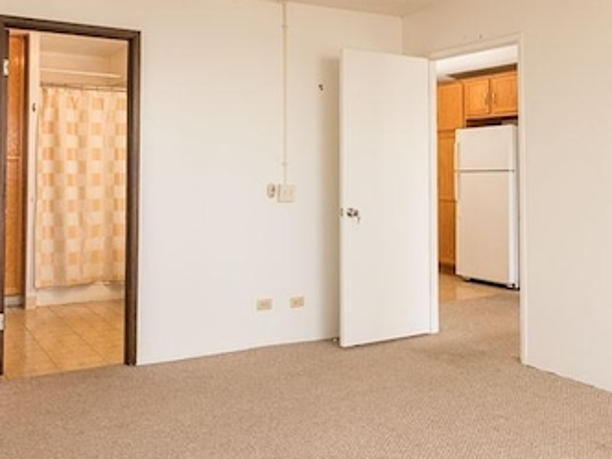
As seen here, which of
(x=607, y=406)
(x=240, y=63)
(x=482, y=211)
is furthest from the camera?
(x=482, y=211)

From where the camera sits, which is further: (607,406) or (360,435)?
(607,406)

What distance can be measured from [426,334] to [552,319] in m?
1.01

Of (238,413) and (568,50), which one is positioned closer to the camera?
(238,413)

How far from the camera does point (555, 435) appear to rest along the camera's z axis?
9.51 feet

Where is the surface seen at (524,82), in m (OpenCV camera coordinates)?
(1.32, -0.91, 3.89)

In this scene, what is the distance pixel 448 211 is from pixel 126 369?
4.90m

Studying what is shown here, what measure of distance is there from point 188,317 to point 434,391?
152 centimetres

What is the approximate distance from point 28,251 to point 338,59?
3.10 meters

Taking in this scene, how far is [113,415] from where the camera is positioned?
115 inches

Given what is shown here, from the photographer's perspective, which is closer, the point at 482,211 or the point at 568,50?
the point at 568,50

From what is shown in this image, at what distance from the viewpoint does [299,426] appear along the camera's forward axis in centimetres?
288

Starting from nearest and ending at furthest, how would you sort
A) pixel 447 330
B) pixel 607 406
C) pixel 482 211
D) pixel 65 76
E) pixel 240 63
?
pixel 607 406, pixel 240 63, pixel 447 330, pixel 65 76, pixel 482 211

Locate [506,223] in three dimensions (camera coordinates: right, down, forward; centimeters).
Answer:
(201, -7, 649)

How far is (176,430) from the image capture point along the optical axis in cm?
278

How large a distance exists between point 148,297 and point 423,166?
7.18ft

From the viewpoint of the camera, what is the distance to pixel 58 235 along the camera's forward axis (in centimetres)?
536

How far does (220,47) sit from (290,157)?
34.8 inches

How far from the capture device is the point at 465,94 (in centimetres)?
721

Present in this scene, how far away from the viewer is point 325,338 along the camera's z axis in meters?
4.45

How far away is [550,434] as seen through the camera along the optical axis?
2.92m

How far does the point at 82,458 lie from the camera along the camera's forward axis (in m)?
2.45

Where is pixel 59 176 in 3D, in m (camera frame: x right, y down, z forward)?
(-2.24, -0.49, 5.32)
